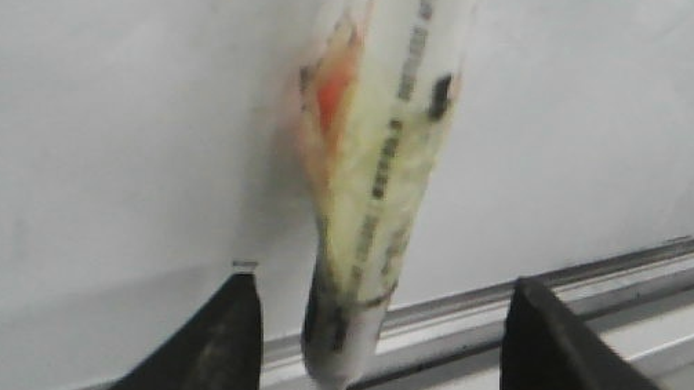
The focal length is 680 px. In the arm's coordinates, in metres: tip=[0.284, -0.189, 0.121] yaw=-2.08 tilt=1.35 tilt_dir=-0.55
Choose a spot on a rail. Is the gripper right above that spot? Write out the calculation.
Rail: at (664, 261)
Spot straight below the gripper: (386, 322)
Error right in the image: about 0.102 m
Error up in the image: about 0.081 m
Image right, in the arm's axes = (cos(yaw), sin(yaw)) = (cos(-2.08), sin(-2.08)) = (-0.487, -0.873)
Image up, in the arm's axes = (-sin(yaw), cos(yaw)) = (0.873, -0.487)
Move = error right * image right + error up * image up = 0.102 * (-0.487, -0.873) + 0.081 * (0.873, -0.487) = (0.021, -0.128) m
Target = tip + move = (0.284, -0.189) + (0.021, -0.128) = (0.305, -0.317) m
Length of the move = sqrt(0.021^2 + (-0.128)^2) = 0.130 m
Lined up (within 0.02 m)? 0.130 >= 0.02, so no
